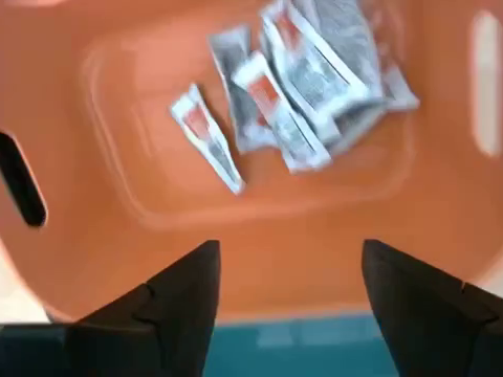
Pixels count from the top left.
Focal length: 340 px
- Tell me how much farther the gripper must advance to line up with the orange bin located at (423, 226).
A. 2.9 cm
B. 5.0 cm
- B
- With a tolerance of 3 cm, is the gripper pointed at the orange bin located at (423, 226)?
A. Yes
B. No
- B
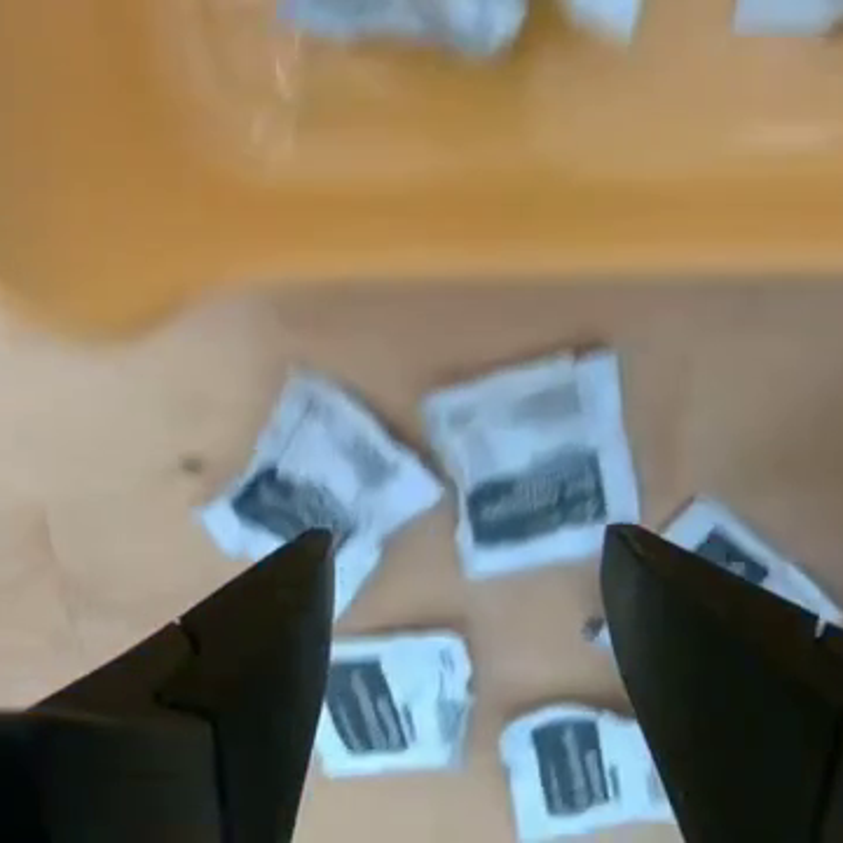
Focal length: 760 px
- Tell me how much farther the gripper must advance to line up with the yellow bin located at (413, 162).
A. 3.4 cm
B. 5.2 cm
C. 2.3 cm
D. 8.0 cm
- D
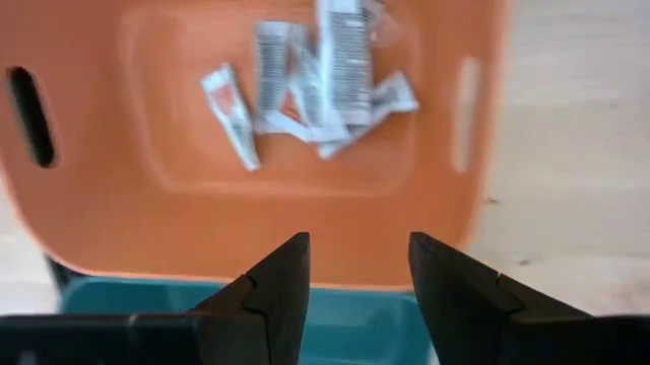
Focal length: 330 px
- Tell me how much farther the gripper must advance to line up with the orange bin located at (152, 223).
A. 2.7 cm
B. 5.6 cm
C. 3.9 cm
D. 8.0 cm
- D
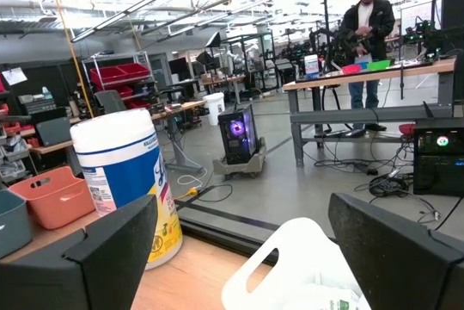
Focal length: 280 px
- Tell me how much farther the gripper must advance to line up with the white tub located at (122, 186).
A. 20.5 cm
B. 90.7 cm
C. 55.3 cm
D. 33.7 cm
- A
